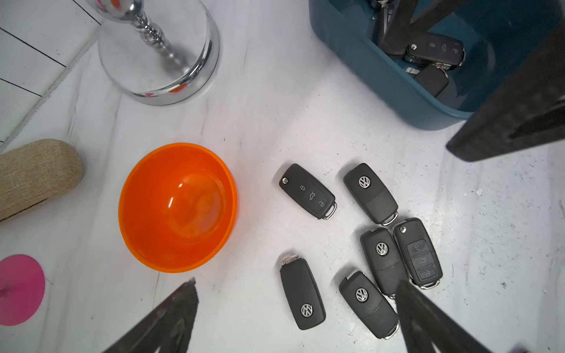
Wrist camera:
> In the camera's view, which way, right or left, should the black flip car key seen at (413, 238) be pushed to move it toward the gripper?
left
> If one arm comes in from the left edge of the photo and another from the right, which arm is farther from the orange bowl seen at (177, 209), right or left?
right
